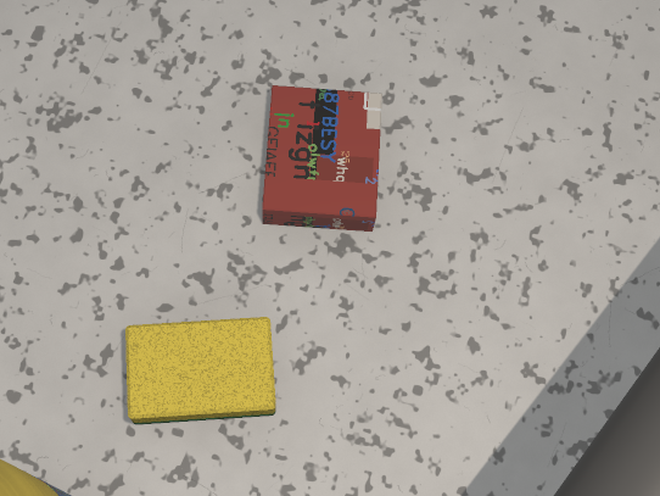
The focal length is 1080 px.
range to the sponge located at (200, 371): 65.2 centimeters
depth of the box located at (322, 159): 69.6 centimeters
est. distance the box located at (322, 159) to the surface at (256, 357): 13.6 centimeters
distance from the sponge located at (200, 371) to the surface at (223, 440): 4.8 centimeters
